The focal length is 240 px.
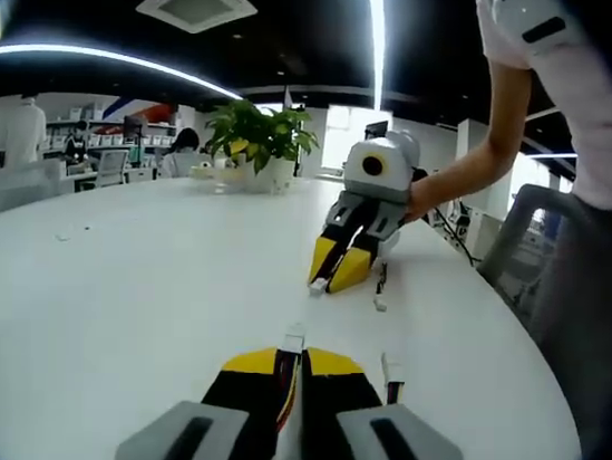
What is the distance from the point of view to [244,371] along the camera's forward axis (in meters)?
0.078

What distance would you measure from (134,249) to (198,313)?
16.1 centimetres

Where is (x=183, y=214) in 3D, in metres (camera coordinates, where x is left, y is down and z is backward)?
(0.237, -0.031, -0.413)

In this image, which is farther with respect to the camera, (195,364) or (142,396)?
(195,364)

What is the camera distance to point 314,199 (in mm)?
765

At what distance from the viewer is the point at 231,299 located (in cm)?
17.9

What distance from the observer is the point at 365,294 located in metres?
0.214

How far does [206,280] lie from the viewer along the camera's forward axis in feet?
0.663

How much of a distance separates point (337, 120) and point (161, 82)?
159.70 inches

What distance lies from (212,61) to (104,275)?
182.99 inches

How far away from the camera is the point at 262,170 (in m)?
0.706

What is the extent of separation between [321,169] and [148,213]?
4.982 meters

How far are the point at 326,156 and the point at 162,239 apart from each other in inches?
202.18

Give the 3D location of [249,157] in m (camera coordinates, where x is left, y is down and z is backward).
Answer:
(0.160, -0.205, -0.634)

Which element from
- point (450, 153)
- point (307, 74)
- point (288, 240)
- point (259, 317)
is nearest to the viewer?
point (259, 317)

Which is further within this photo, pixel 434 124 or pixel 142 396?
pixel 434 124

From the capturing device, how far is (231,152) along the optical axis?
0.630 m

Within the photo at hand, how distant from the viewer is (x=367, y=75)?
3.467 m

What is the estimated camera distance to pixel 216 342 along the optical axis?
131mm

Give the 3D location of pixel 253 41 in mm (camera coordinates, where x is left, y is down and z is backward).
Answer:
(770, -2916, -2710)

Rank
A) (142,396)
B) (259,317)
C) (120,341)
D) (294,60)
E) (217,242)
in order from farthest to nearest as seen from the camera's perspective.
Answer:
(294,60), (217,242), (259,317), (120,341), (142,396)

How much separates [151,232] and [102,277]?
14.5cm

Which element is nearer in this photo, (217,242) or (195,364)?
(195,364)
